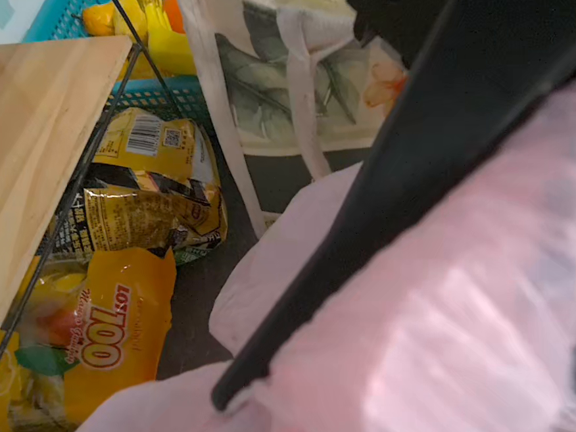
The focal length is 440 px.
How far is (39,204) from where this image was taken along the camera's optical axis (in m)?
0.279

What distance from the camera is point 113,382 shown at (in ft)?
0.976

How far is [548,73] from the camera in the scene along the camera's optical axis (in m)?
0.065

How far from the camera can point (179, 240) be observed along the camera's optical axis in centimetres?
37.9

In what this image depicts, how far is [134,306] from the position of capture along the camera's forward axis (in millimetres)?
340

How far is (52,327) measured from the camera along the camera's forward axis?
12.45 inches

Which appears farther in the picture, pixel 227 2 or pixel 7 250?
pixel 7 250

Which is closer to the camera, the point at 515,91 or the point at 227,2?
the point at 515,91

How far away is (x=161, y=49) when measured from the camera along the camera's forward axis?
39.6cm

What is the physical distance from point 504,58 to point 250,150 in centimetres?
23.1

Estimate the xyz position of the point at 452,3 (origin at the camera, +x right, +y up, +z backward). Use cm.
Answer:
(2.3, 2.8, -6.8)

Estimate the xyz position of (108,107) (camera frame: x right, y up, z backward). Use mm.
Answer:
(-144, 80, -354)

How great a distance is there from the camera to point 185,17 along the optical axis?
0.220 m

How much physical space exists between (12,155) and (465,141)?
0.331 m

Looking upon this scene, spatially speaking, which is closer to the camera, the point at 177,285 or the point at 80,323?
the point at 80,323

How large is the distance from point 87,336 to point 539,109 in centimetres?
32.7
